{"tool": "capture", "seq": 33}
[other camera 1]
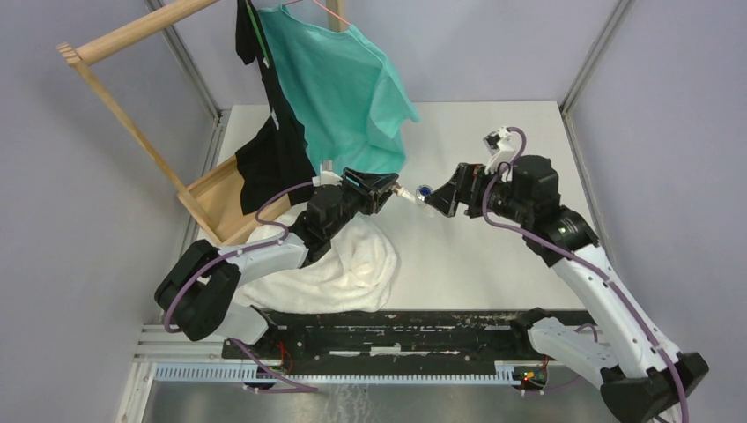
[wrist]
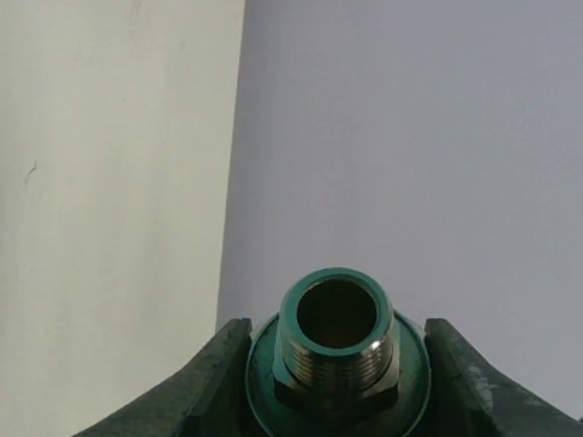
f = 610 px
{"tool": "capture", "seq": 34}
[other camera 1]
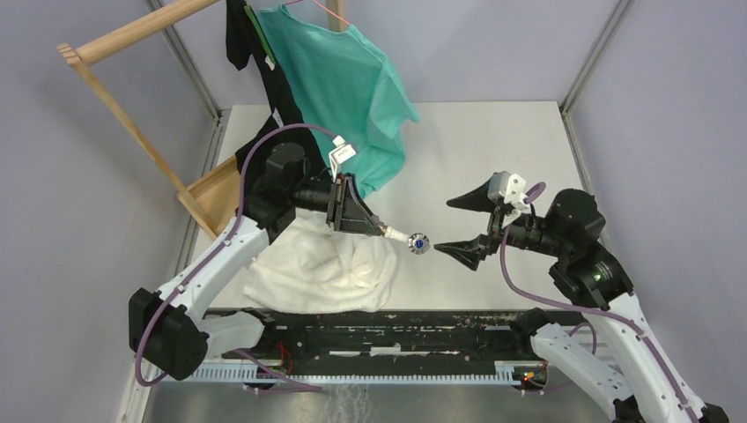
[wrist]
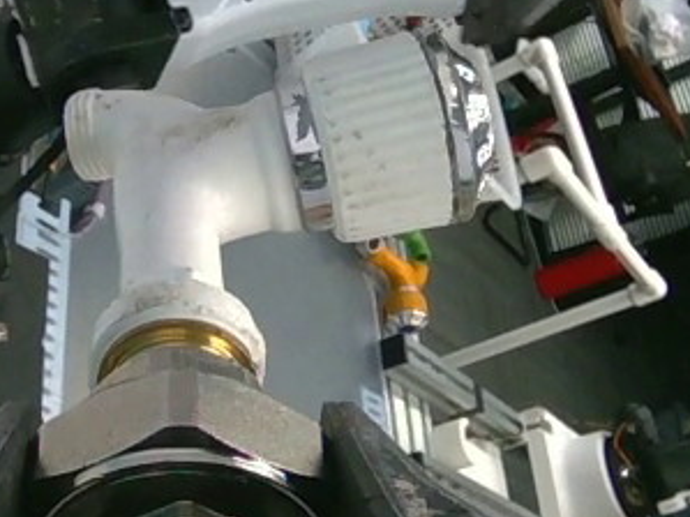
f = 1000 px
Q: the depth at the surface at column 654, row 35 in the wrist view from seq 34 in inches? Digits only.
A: 127.6
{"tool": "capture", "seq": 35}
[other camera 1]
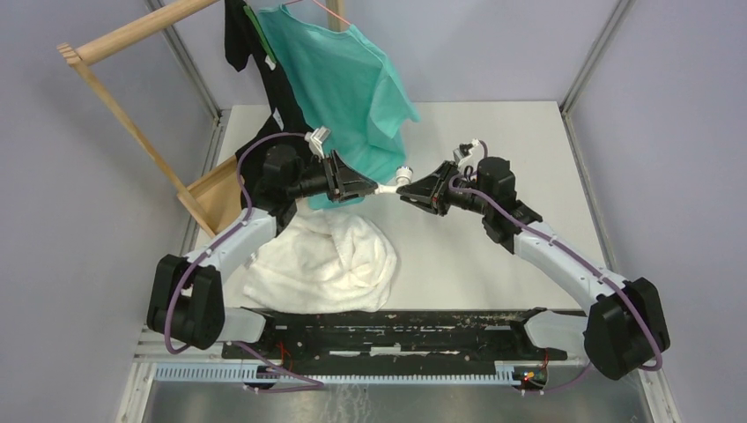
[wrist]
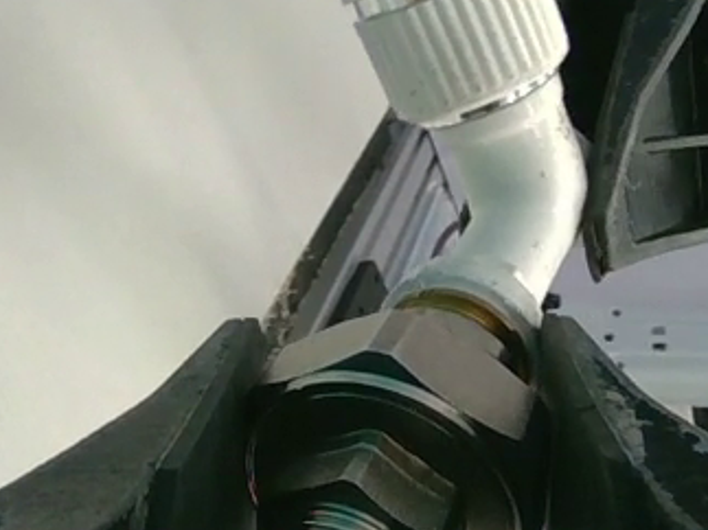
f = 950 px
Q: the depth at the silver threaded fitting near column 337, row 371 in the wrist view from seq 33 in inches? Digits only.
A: 4.2
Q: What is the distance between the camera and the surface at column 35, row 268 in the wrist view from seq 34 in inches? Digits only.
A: 21.8
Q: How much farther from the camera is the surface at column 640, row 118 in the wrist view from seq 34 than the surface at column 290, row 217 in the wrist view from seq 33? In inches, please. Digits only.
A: 118.1
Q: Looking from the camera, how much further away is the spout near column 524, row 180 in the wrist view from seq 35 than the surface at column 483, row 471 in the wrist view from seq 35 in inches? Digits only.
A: 2.1
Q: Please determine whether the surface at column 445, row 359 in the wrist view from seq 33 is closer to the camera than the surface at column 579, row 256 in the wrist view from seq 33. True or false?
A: True.
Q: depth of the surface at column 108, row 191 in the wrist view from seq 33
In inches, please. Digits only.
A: 18.2
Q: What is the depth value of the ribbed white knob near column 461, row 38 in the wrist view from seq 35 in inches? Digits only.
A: 6.4
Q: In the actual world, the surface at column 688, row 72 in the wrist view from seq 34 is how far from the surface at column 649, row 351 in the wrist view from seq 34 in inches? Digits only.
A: 49.4
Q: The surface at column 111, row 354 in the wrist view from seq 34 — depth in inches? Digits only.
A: 5.5
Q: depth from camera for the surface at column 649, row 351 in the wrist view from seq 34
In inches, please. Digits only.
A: 185.7
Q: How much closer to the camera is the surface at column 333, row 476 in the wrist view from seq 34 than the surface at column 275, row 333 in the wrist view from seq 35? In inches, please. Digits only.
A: 18.5
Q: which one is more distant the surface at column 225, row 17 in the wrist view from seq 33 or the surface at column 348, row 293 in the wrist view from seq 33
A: surface at column 225, row 17 in the wrist view from seq 33
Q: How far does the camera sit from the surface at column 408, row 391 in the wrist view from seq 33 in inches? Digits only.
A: 4.7
